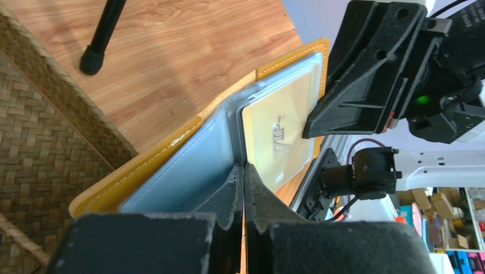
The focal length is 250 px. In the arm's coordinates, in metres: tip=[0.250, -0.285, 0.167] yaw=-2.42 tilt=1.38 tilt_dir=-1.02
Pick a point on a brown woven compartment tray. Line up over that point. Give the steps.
Brown woven compartment tray: at (64, 146)
Going straight down, the gripper lands at: (140, 201)
Gap right in the picture ≈ -0.077 m
Gap up in the picture ≈ 0.036 m
Picture right, in the arm's axes = (cos(yaw), sin(yaw)) = (cos(-2.42), sin(-2.42)) = (-0.751, -0.661)
Picture up, in the arm's axes = (-sin(yaw), cos(yaw)) = (0.661, -0.751)
Move = gap right × picture right + gap up × picture up = -0.077 × (-0.751, -0.661) + 0.036 × (0.661, -0.751) = (0.082, 0.024) m
Goal = tip + move = (0.250, -0.285) + (0.082, 0.024) = (0.332, -0.261) m
Length of the move = √(0.082² + 0.024²) = 0.085 m
Lined up already (within 0.02 m)? 0.085 ≥ 0.02, so no
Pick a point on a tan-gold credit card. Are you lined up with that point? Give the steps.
Tan-gold credit card: at (278, 149)
Going straight down, the gripper lands at: (140, 201)
Gap right in the picture ≈ 0.018 m
Gap up in the picture ≈ 0.013 m
Picture right, in the arm's axes = (cos(yaw), sin(yaw)) = (cos(-2.42), sin(-2.42)) = (-0.751, -0.661)
Picture up, in the arm's axes = (-sin(yaw), cos(yaw)) = (0.661, -0.751)
Move = gap right × picture right + gap up × picture up = 0.018 × (-0.751, -0.661) + 0.013 × (0.661, -0.751) = (-0.005, -0.022) m
Goal = tip + move = (0.250, -0.285) + (-0.005, -0.022) = (0.245, -0.307) m
Length of the move = √((-0.005)² + (-0.022)²) = 0.023 m
Lined up (within 0.02 m)? 0.023 ≥ 0.02, so no
